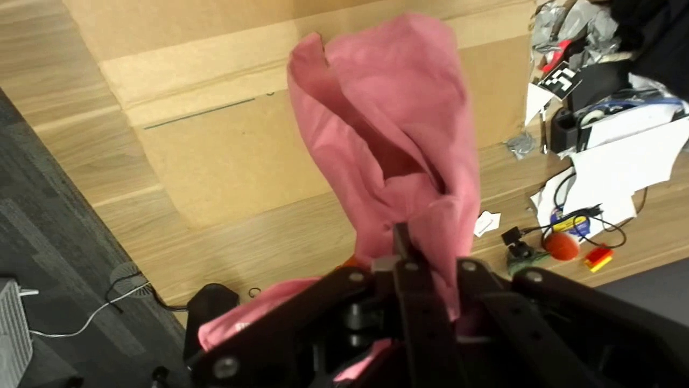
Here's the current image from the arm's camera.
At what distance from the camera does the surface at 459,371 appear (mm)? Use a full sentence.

The surface at 459,371 has a depth from the camera of 75 millimetres.

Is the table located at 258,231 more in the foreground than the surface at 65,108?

no

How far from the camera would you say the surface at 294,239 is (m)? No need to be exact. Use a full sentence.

Measured from the camera, the surface at 294,239 is 0.91 metres away.

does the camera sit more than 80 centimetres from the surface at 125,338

yes

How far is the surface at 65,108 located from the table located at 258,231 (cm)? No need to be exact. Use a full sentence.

The surface at 65,108 and the table located at 258,231 sit about 42 centimetres from each other.

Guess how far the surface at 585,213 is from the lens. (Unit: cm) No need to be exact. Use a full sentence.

In this image, the depth of the surface at 585,213 is roughly 106 centimetres.

